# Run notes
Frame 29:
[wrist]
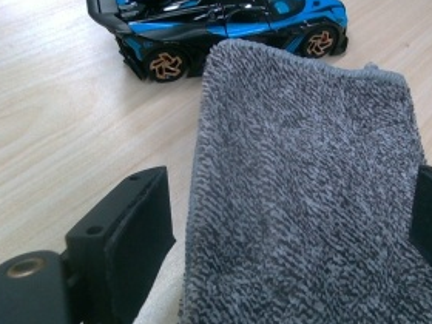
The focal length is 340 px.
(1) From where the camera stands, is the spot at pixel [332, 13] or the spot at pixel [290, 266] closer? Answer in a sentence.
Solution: Checking the spot at pixel [332, 13] against the spot at pixel [290, 266], the one with less depth is the spot at pixel [290, 266].
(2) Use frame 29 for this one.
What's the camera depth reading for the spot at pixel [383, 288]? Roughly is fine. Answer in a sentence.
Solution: The camera's distance to the spot at pixel [383, 288] comes out to 102 millimeters.
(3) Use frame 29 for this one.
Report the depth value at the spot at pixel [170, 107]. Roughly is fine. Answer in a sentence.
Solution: From the lens, the spot at pixel [170, 107] is about 178 millimeters away.
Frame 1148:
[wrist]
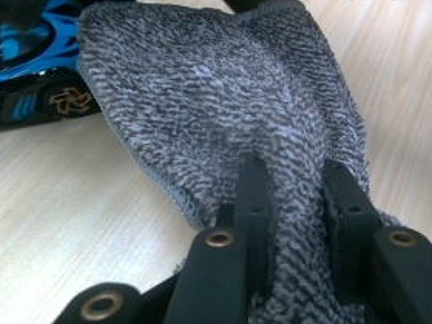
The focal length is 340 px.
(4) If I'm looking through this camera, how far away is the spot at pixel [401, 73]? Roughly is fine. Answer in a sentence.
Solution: From the viewpoint of this photo, the spot at pixel [401, 73] is 202 millimeters away.
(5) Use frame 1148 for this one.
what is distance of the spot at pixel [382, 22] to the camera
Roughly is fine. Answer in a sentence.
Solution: The camera's distance to the spot at pixel [382, 22] comes out to 226 millimeters.
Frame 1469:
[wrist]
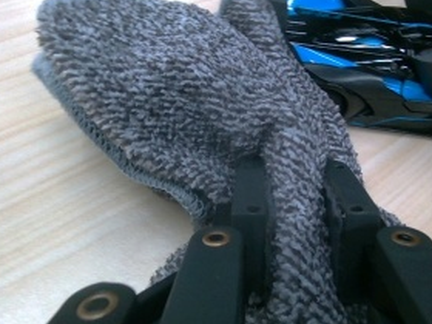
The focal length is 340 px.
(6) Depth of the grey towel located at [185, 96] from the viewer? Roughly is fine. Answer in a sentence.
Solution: In camera coordinates, the grey towel located at [185, 96] has a depth of 86 millimeters.
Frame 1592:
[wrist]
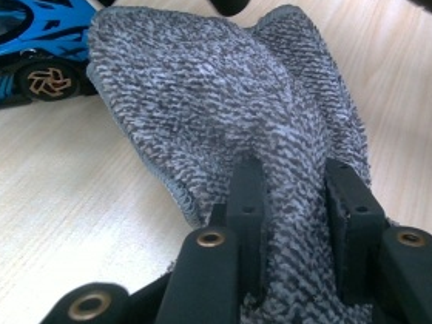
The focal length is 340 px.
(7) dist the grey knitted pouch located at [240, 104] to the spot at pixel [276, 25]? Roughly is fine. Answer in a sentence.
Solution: The distance from the grey knitted pouch located at [240, 104] to the spot at pixel [276, 25] is 55 millimeters.
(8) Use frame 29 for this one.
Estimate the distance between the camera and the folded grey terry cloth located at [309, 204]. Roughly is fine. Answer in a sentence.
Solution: The camera's distance to the folded grey terry cloth located at [309, 204] comes out to 118 millimeters.
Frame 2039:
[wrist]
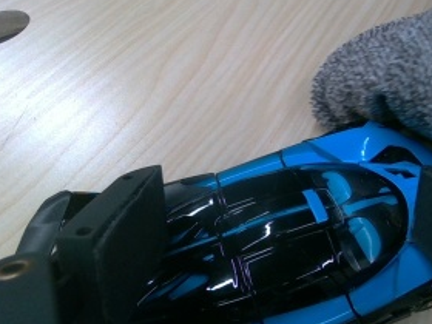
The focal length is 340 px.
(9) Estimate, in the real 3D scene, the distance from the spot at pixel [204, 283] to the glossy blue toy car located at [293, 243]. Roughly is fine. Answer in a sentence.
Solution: Measured point to point, the spot at pixel [204, 283] and the glossy blue toy car located at [293, 243] are 27 millimeters apart.
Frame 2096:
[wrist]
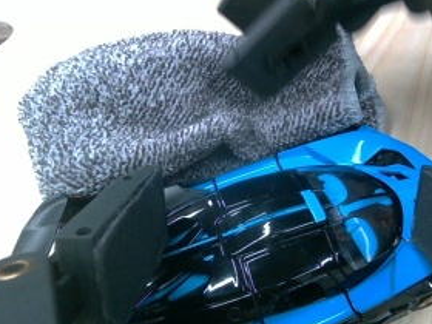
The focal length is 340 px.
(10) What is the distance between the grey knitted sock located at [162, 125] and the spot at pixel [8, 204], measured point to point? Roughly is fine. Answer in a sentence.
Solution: In the real scene, the grey knitted sock located at [162, 125] and the spot at pixel [8, 204] are separated by 83 millimeters, point to point.
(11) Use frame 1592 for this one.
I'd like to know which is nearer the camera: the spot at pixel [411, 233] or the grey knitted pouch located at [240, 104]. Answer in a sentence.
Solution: Comparing how far the spot at pixel [411, 233] and the grey knitted pouch located at [240, 104] are from the camera, the nearer is the spot at pixel [411, 233].
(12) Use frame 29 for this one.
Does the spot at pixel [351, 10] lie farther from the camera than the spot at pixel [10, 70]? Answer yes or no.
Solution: Yes
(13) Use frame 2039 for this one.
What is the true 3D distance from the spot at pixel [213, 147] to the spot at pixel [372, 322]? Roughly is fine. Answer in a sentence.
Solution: The estimated distance from the spot at pixel [372, 322] to the spot at pixel [213, 147] is 100 millimeters.
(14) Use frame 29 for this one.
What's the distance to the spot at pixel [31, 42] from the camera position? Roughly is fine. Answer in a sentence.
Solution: The camera is separated from the spot at pixel [31, 42] by 208 millimeters.
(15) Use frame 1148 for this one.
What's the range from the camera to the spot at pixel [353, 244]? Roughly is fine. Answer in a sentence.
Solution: The estimated depth of the spot at pixel [353, 244] from the camera is 72 millimeters.
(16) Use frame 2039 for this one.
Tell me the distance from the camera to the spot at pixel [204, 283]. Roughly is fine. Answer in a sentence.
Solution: The depth of the spot at pixel [204, 283] is 91 millimeters.
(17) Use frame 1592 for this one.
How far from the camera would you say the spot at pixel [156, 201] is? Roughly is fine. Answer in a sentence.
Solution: The depth of the spot at pixel [156, 201] is 145 millimeters.
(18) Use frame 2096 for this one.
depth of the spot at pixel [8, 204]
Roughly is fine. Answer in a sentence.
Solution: The spot at pixel [8, 204] lies at roughly 158 millimeters from the camera.
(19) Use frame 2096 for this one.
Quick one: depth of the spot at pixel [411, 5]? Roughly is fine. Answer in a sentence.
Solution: From the lens, the spot at pixel [411, 5] is about 89 millimeters away.
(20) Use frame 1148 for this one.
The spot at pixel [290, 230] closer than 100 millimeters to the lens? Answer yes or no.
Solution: Yes
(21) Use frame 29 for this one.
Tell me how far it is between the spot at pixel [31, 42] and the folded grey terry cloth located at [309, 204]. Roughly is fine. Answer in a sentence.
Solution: The distance separating the spot at pixel [31, 42] and the folded grey terry cloth located at [309, 204] is roughly 186 millimeters.
